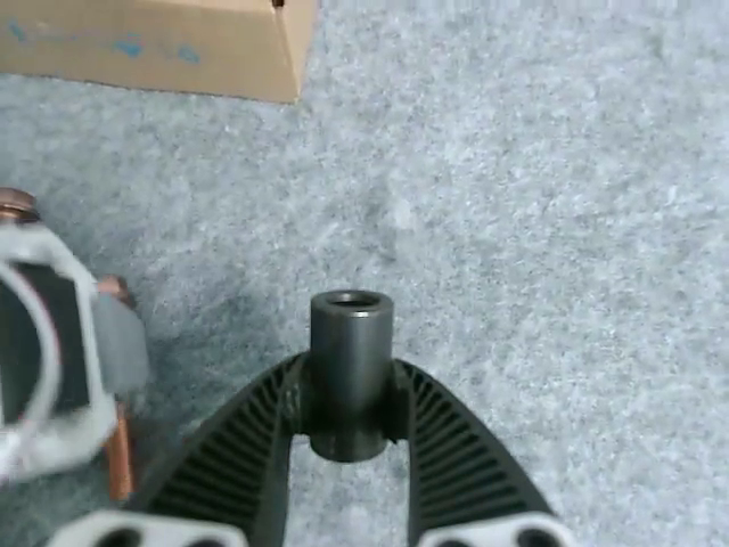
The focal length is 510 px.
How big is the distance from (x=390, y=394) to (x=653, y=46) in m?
0.20

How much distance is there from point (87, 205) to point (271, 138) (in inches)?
3.06

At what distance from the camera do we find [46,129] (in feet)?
0.71

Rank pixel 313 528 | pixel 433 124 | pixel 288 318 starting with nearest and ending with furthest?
1. pixel 313 528
2. pixel 288 318
3. pixel 433 124

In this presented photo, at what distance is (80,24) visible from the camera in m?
0.19

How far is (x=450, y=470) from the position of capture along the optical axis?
3.50 inches

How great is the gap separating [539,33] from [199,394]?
0.676ft

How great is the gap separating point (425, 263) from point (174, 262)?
0.10 m

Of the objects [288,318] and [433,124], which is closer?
[288,318]

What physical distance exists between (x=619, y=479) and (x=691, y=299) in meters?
0.07

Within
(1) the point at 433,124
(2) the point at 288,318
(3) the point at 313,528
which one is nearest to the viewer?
(3) the point at 313,528

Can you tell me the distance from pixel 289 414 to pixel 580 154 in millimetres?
164

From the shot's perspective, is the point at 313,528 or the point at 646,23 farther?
the point at 646,23

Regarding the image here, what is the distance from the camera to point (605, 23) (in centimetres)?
23.0

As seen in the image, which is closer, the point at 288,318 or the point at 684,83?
the point at 288,318

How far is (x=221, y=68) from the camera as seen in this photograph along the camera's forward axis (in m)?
0.20

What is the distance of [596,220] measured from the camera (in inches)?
7.93

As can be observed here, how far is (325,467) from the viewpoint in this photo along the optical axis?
0.18 meters

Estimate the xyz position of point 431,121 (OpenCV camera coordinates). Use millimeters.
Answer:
(22, -64, 216)

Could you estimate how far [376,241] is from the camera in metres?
0.20

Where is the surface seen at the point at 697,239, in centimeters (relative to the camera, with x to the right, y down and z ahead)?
(12.3, -1.3, 19.9)

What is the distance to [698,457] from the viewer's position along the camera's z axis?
0.18 meters

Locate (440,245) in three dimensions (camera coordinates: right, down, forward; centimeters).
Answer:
(2.4, -1.1, 19.9)
